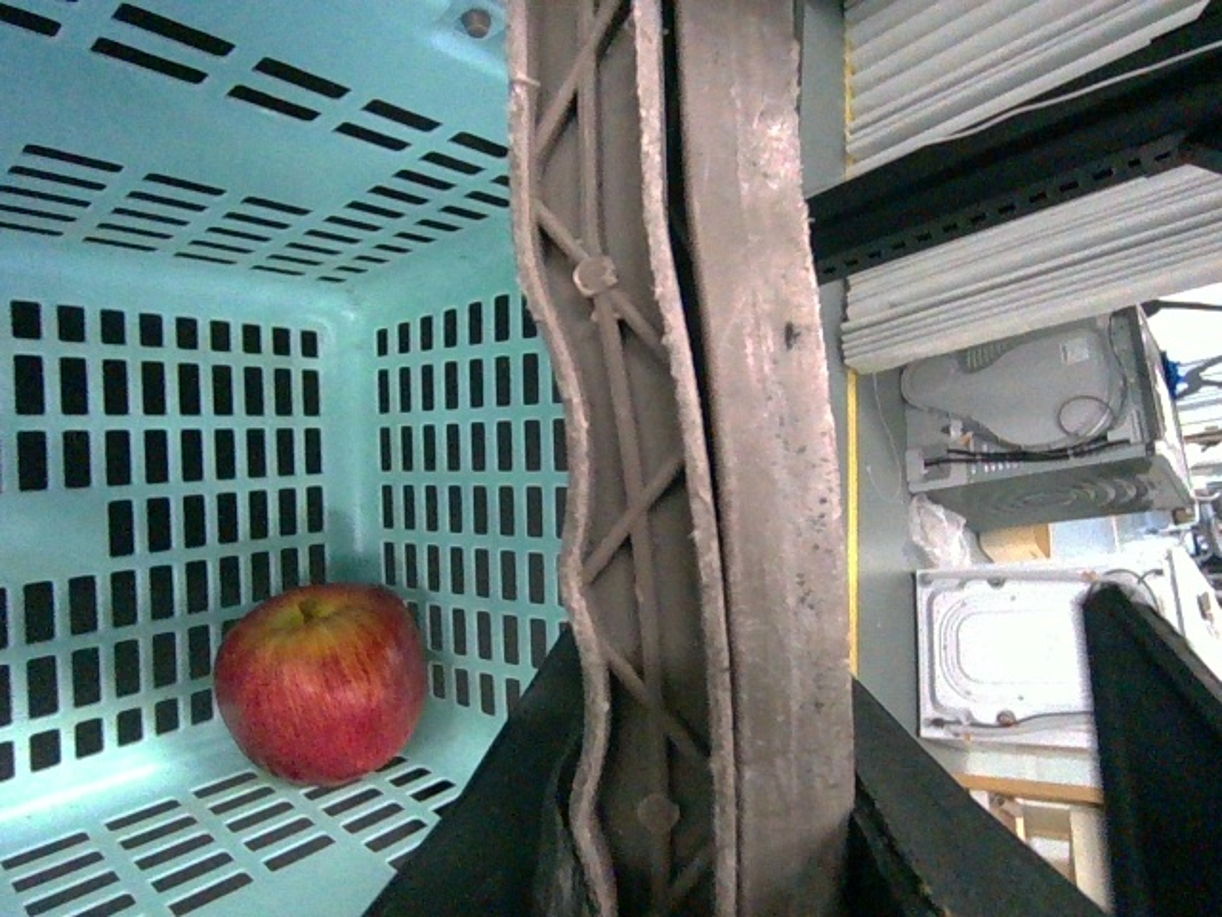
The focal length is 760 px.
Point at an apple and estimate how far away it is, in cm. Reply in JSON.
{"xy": [319, 669], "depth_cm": 28.7}
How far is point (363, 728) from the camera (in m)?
0.292
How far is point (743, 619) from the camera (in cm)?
6.8
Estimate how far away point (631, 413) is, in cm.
7.7
